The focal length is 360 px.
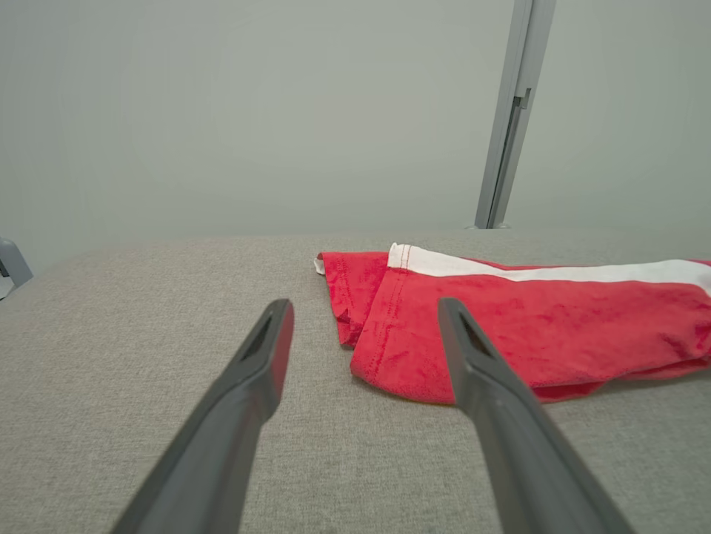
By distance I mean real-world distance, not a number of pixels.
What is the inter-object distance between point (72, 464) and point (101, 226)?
26.92 inches

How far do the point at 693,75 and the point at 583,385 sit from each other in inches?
30.11

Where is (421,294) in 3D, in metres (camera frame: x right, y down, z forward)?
(0.049, 0.020, 0.267)

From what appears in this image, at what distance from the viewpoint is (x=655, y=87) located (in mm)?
638

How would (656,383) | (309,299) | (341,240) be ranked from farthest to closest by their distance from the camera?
(341,240) → (309,299) → (656,383)

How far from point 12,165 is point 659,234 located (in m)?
1.061

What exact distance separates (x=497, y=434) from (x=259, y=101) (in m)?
0.684

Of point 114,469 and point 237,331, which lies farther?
point 237,331

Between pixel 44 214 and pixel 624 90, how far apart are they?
1.137 metres

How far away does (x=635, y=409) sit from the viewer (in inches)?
8.20

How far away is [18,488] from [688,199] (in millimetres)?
1106

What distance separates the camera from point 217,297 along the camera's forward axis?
0.328m

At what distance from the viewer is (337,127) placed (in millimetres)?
666

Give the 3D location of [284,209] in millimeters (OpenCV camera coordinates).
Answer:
(-141, -114, 743)

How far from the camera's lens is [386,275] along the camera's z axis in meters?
0.293

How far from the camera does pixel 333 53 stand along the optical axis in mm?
606

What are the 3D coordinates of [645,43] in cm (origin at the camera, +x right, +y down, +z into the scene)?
(50.9, -39.5, 60.4)

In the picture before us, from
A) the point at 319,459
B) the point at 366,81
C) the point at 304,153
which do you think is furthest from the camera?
the point at 304,153

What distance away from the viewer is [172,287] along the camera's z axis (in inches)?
13.71

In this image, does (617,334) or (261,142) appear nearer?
(617,334)

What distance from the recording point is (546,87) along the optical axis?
64.5 cm

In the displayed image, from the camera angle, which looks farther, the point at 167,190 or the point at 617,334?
the point at 167,190

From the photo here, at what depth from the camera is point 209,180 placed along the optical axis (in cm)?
71.0
